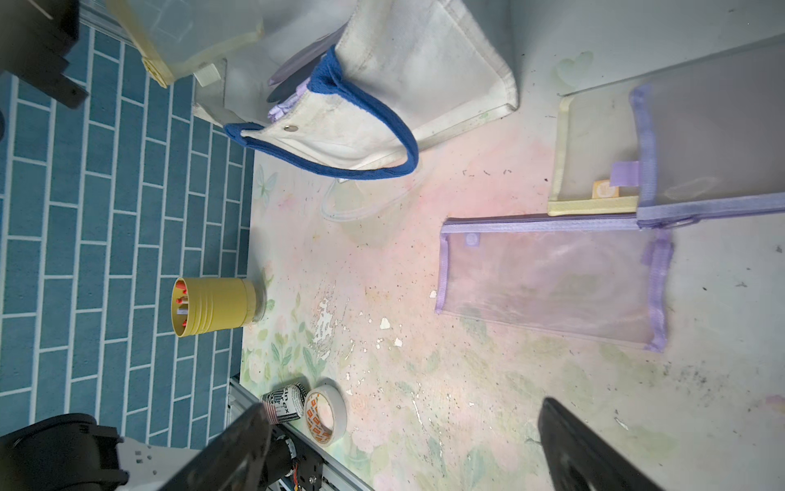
Horizontally, the lilac-zippered pouch at (562,275) is offset from the gripper to the right.
The fingertips would come level with the lilac-zippered pouch at (562,275) after a forward move of 193 mm.
